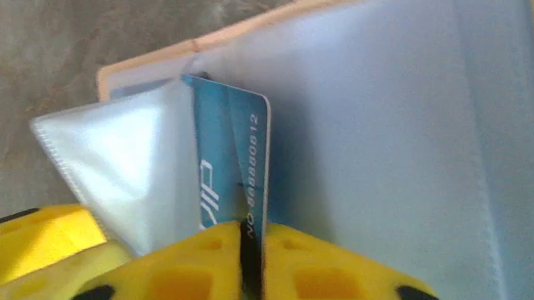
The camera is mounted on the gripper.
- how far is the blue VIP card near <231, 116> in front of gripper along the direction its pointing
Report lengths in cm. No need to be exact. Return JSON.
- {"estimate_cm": 2}
